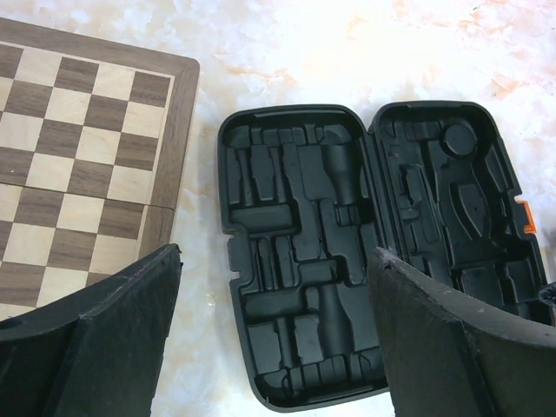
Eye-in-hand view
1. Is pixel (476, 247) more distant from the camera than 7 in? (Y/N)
Y
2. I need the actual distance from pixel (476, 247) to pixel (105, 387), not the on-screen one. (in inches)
It's about 15 in.
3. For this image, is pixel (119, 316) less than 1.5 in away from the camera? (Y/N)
N
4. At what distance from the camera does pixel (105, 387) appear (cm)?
8 cm from the camera.
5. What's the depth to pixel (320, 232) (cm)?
The camera is 33 cm from pixel (320, 232).
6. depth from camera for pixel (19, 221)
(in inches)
Roughly 11 in from the viewpoint.
